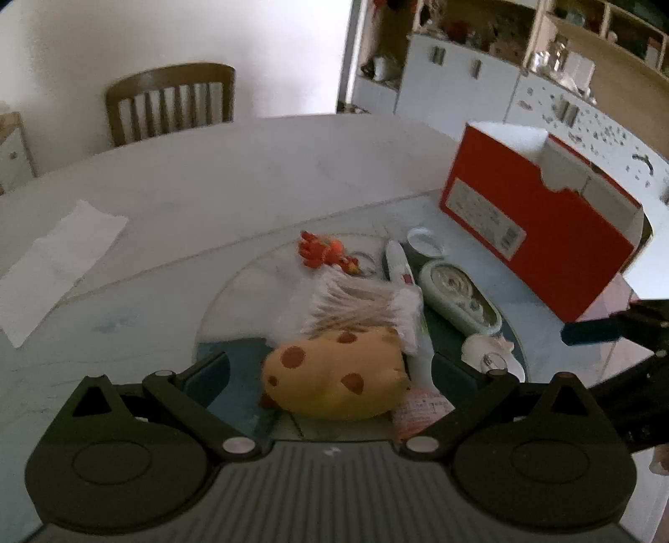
How far is the pale marble tabletop at pixel 251,167 from me, looking through this camera? Answer in centimetres. Just the number.
35.9
